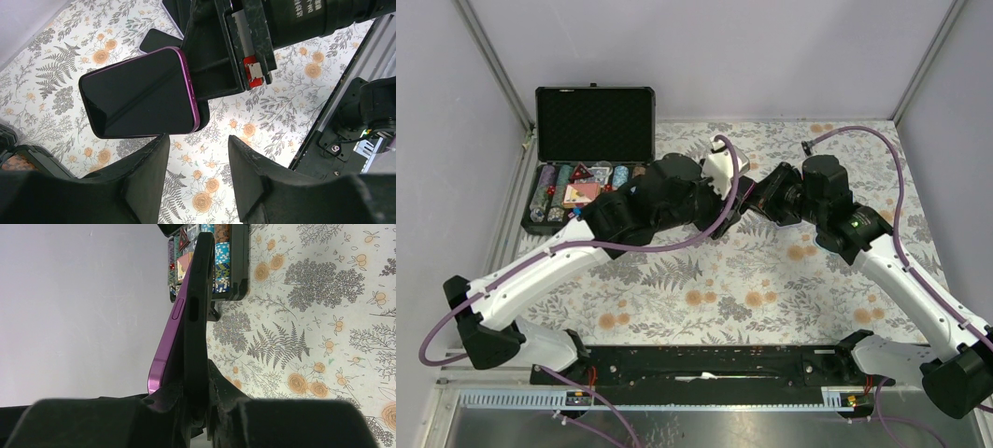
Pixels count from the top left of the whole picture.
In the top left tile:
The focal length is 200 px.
To fit around the purple-edged phone at [140, 93], the fingers should spread 2.8 inches.
